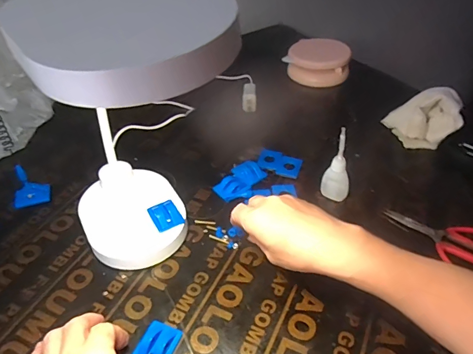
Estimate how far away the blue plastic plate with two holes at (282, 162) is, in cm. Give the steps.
Opposite edges: (258, 156), (300, 170)
Physical size ≈ 6.6 cm
Size in pixels = sqrt((300 - 258)^2 + (170 - 156)^2) = 44 px
Focal length ≈ 390 px
Depth = focal length * physical size / size in pixels = 390 * 6.6 / 44 = 58.5 cm
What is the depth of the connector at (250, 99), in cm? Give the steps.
Opposite edges: (249, 82), (249, 112)
Physical size ≈ 5.3 cm
Size in pixels = 112 - 82 = 30 px
Depth = focal length * physical size / size in pixels = 390 * 5.3 / 30 = 68.9 cm
